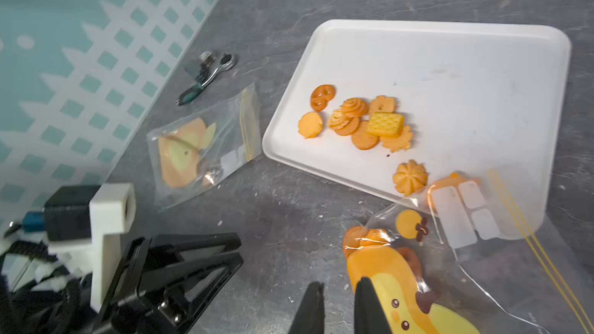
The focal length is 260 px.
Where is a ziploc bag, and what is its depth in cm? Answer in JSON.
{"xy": [208, 143], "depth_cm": 47.9}
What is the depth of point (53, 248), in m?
0.192
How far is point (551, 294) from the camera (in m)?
0.250
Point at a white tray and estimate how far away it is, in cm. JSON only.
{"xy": [475, 80], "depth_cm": 35.6}
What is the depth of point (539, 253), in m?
0.265
